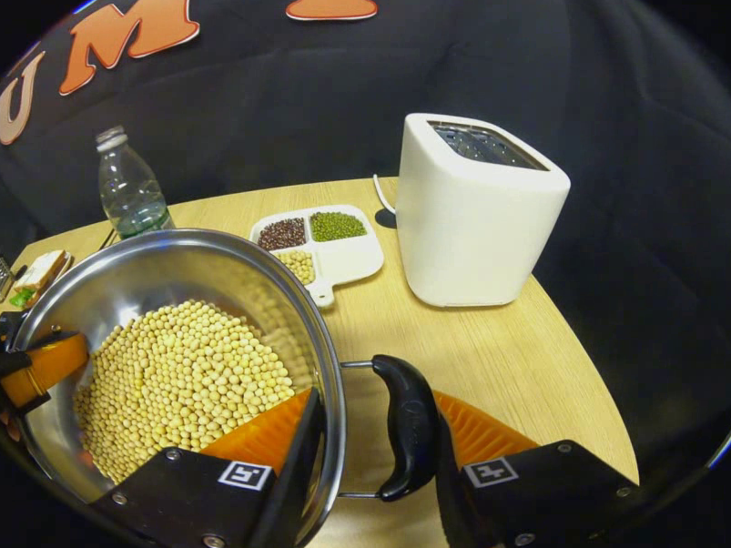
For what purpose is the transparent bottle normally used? It is normally used for holding liquids such as drinking water.
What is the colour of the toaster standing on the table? The toaster is white.
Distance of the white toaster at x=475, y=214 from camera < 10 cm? no
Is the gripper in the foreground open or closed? Open, with its fingers apart.
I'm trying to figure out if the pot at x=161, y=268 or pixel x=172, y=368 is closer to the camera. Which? pixel x=172, y=368
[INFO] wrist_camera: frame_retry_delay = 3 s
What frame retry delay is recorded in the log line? The recorded frame retry delay is 3 s.
